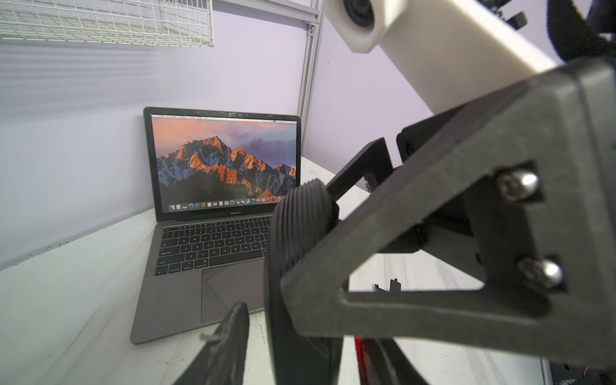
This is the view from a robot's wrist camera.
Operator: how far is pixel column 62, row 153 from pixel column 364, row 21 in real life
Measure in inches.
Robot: 19.4in
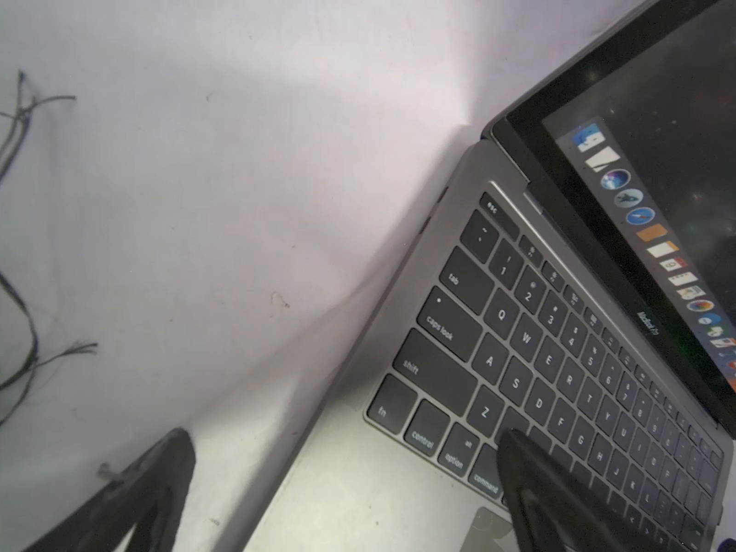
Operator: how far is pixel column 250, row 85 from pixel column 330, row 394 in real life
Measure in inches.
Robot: 4.2in
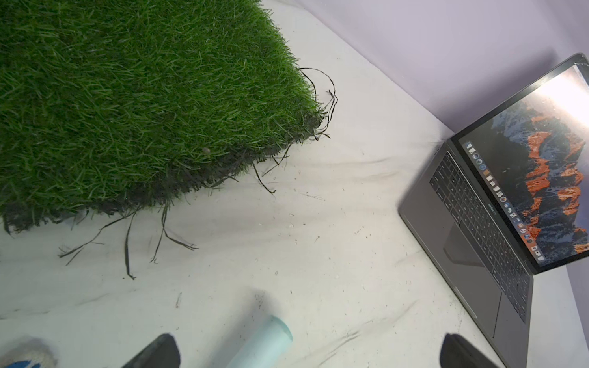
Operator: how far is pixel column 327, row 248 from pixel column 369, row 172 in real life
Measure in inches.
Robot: 4.9in
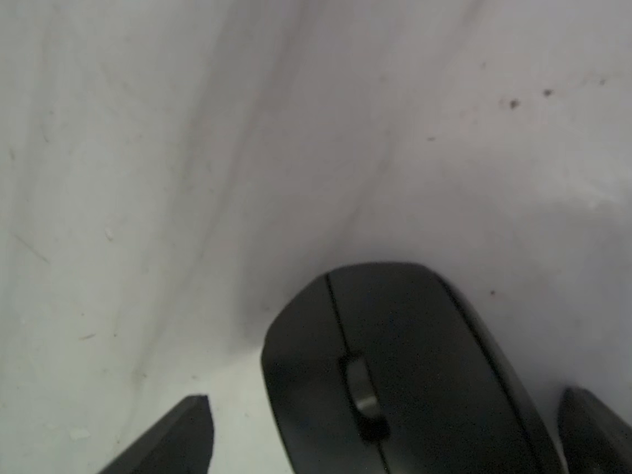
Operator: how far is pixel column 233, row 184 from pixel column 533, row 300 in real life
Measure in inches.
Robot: 3.1in
